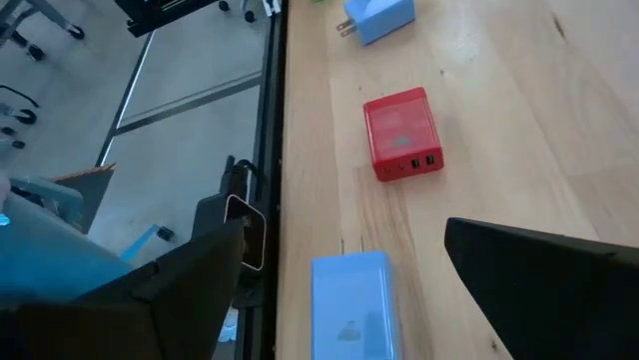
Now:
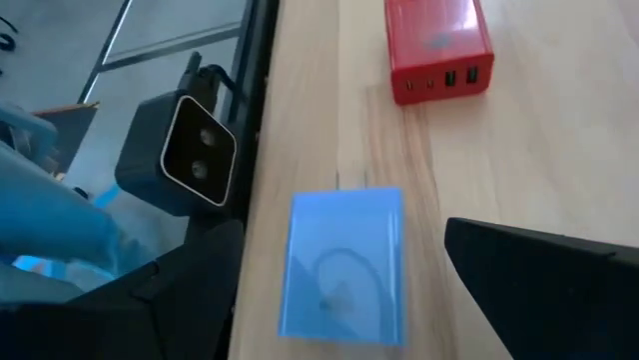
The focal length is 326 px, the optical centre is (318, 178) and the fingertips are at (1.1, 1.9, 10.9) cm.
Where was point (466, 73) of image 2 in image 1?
[426, 159]
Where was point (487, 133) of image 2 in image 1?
[446, 200]
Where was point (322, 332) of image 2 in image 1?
[342, 356]
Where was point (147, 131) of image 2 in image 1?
[208, 225]
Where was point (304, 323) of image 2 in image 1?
[328, 353]
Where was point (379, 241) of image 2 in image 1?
[375, 290]
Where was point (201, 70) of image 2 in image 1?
[235, 168]
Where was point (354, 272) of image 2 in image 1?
[361, 313]
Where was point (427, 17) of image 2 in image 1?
[395, 123]
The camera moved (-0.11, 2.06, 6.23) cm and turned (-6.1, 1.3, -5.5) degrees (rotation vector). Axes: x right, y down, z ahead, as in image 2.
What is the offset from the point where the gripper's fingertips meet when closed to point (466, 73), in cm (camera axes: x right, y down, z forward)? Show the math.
Same point in image 1: (426, 159)
Lens distortion: small
Corrected for the turn = (426, 159) rotated by (6.1, -1.3, 5.5) degrees = (422, 134)
Shift in y = 134 - 73 = 61 px
Pixels from centre = 134 - 178 = -44 px
Depth = (focal length · move down - pixels from centre · move ahead) / shift = (326 · 2.06 - (-44) · 6.23) / 61 = (671.56 - (-274.12)) / 61 = 945.68 / 61 = 15.5 cm
Right of the camera = (x - centre x) · depth / focal length = (466 - 318) · 15.5 / 326 = 7.0 cm
Down from the camera = (y - centre y) · depth / focal length = (73 - 178) · 15.5 / 326 = -5.0 cm
Offset = (right, down, depth) - fingertips = (7.0, -5.0, 15.5) - (1.1, 1.9, 10.9) = (5.9, -6.9, 4.6) cm
Between the fingers? no
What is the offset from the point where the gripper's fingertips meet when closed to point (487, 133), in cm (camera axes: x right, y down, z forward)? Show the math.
Same point in image 1: (446, 200)
Lens distortion: small
Corrected for the turn = (446, 200) rotated by (6.1, -1.3, 5.5) degrees = (436, 177)
Shift in x = 436 - 487 = -51 px
Pixels from centre = 436 - 318 = 118 px
Depth = (focal length · move right - pixels from centre · move ahead) / shift = (326 · (-0.11) - 118 · 6.23) / (-51) = (-35.86 - 735.14) / (-51) = -771 / (-51) = 15.1 cm
Right of the camera = (x - centre x) · depth / focal length = (487 - 318) · 15.1 / 326 = 7.8 cm
Down from the camera = (y - centre y) · depth / focal length = (133 - 178) · 15.1 / 326 = -2.1 cm
Offset = (right, down, depth) - fingertips = (7.8, -2.1, 15.1) - (1.1, 1.9, 10.9) = (6.7, -4.0, 4.2) cm
Between the fingers? no
